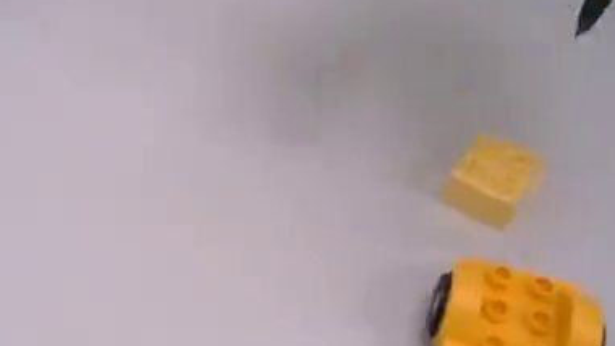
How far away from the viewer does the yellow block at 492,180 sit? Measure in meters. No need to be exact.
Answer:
The depth is 0.29m.
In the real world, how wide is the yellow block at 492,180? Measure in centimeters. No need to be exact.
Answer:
The yellow block at 492,180: about 3cm.
